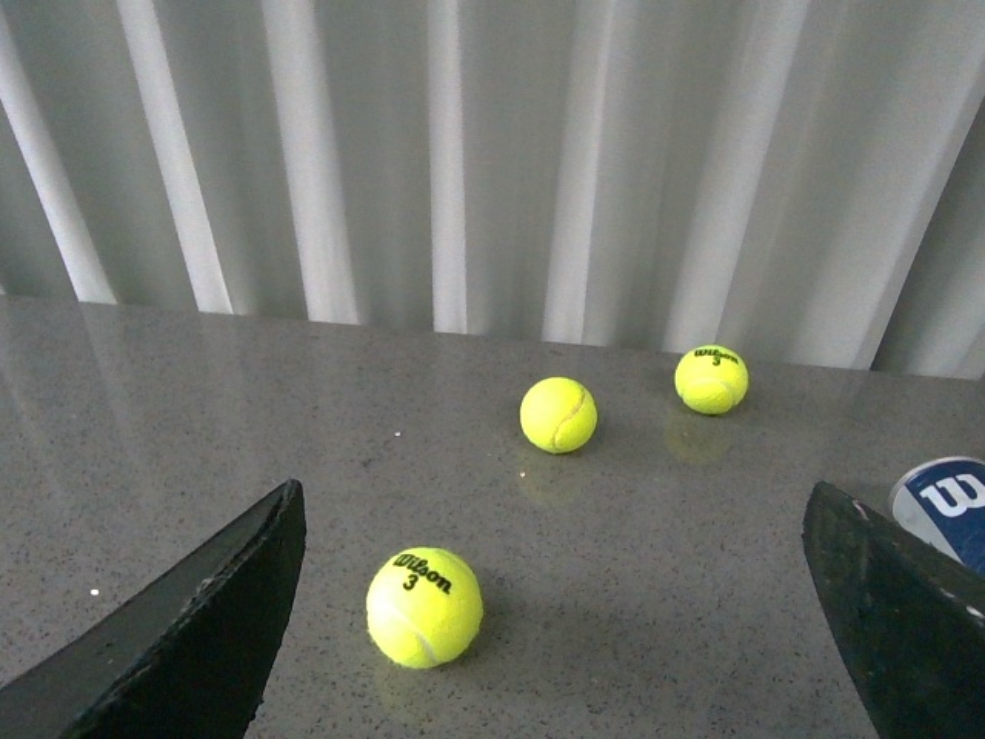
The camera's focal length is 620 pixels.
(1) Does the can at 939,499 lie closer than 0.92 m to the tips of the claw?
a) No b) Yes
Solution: b
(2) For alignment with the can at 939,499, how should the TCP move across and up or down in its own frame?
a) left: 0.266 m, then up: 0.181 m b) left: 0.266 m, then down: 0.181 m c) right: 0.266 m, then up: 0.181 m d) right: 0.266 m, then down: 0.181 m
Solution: d
